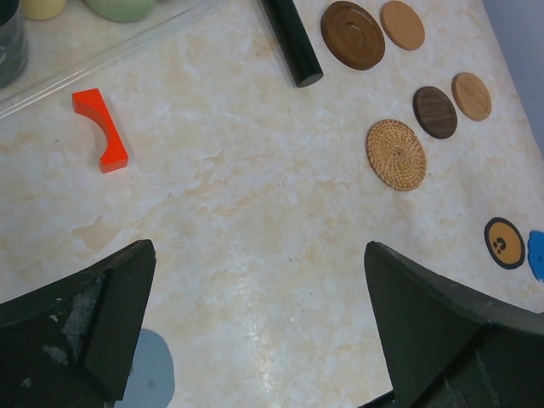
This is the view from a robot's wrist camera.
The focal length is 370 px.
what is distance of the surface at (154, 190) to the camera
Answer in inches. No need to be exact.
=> 14 in.
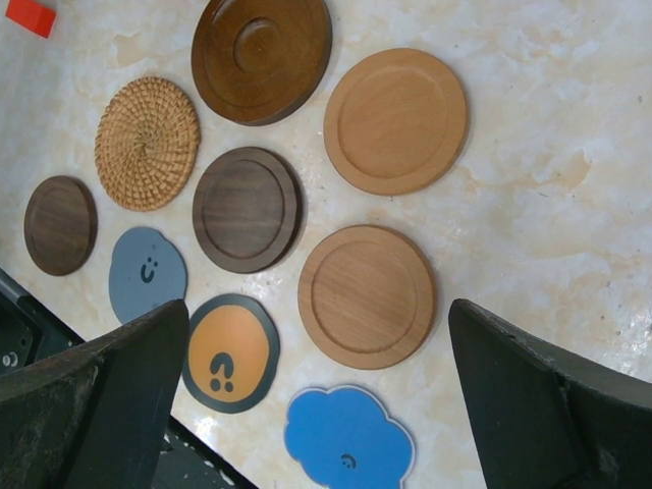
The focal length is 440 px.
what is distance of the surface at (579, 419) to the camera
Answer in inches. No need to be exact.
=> 3 in.
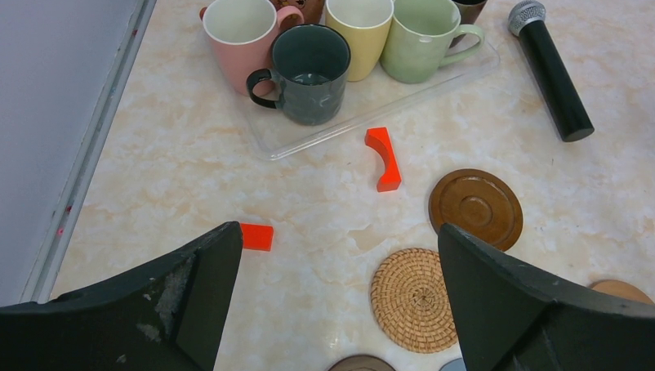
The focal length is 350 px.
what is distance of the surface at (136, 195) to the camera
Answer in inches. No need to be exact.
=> 16 in.
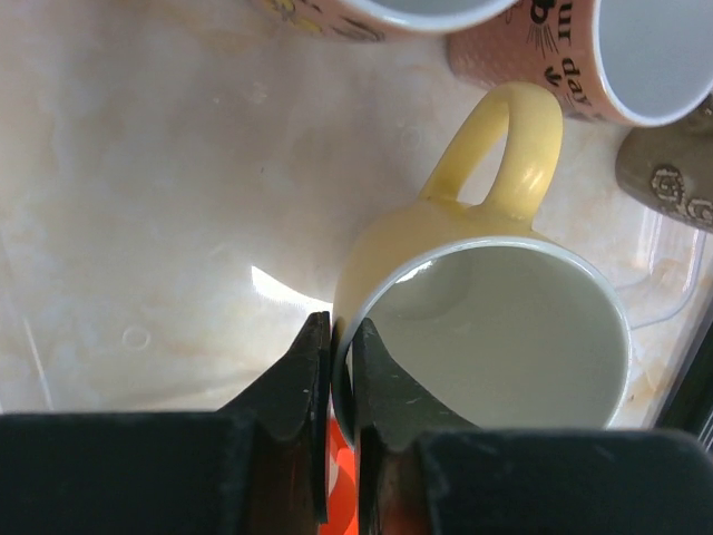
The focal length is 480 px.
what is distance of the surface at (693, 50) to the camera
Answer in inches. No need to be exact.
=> 6 in.
